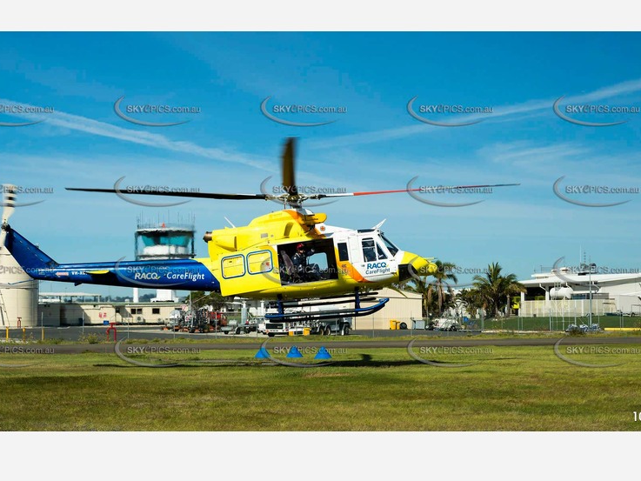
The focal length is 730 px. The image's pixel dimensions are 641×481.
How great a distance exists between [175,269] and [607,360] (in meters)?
15.3

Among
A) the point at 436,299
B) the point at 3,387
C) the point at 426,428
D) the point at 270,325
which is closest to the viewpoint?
the point at 426,428

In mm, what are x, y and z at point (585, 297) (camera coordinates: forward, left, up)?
(59779, -21406, -4561)

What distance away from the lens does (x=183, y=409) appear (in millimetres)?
15585

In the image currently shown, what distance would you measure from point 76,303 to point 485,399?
6441 centimetres

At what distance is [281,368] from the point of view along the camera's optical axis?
78.5ft

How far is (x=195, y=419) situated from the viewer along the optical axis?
1455cm

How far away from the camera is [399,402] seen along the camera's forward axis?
53.7 ft

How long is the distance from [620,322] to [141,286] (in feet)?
124

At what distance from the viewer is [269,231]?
2200 centimetres

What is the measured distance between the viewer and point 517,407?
51.5ft

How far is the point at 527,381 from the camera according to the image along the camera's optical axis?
19.9 meters

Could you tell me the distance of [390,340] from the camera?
1602 inches

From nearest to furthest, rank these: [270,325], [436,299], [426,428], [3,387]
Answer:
[426,428]
[3,387]
[270,325]
[436,299]

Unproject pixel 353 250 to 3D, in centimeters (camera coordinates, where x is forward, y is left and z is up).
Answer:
(2216, -100, -31)

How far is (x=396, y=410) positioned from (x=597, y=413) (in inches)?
160

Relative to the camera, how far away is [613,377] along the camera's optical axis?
20.8m

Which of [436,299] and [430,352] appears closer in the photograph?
[430,352]

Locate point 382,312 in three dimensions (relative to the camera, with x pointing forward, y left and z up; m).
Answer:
(62.31, -5.22, -6.11)

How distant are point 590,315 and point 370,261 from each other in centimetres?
2860

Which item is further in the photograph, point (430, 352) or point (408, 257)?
point (430, 352)

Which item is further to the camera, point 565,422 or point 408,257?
point 408,257

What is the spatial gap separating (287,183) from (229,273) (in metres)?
4.15
